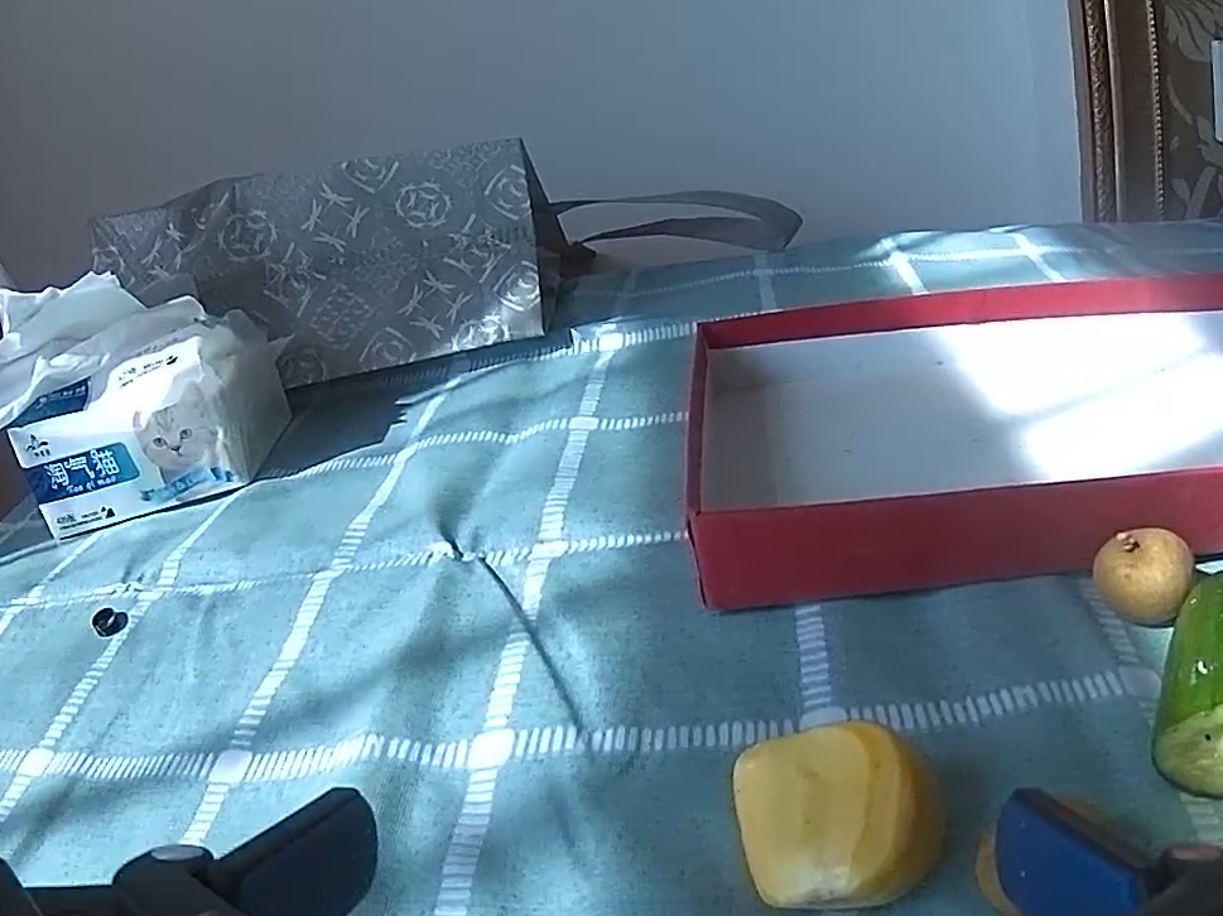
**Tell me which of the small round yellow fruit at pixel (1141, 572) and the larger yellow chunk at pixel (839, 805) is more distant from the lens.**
the small round yellow fruit

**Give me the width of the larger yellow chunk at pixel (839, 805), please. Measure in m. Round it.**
0.04 m

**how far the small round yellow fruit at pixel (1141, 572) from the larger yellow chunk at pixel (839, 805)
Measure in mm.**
118 mm

